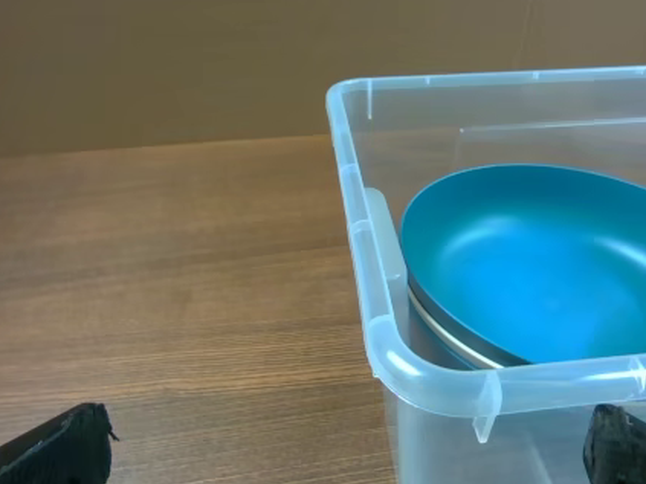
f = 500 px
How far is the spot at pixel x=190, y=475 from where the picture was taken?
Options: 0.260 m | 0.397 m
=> 0.260 m
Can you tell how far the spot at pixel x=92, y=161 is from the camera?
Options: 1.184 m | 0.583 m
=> 0.583 m
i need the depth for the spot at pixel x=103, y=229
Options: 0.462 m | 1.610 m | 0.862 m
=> 0.462 m
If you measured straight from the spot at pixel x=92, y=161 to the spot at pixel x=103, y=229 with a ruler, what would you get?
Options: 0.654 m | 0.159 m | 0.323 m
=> 0.159 m
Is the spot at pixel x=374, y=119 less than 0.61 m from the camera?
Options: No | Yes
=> Yes
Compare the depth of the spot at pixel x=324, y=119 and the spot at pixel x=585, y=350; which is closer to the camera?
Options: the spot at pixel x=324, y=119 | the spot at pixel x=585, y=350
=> the spot at pixel x=585, y=350
